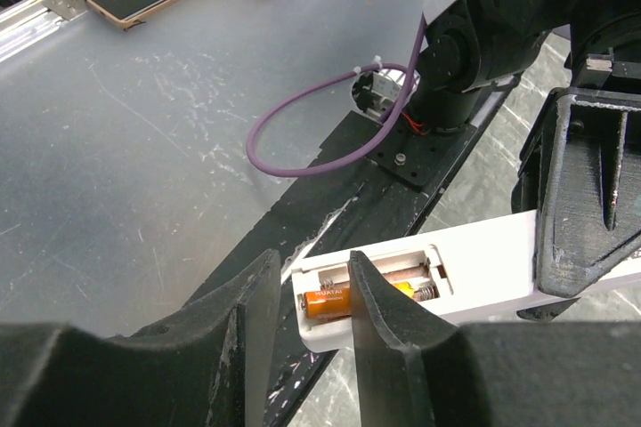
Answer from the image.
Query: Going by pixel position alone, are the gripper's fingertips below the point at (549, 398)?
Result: no
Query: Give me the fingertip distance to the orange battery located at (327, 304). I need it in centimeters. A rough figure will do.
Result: 2 cm
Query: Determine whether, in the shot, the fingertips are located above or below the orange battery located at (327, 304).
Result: above
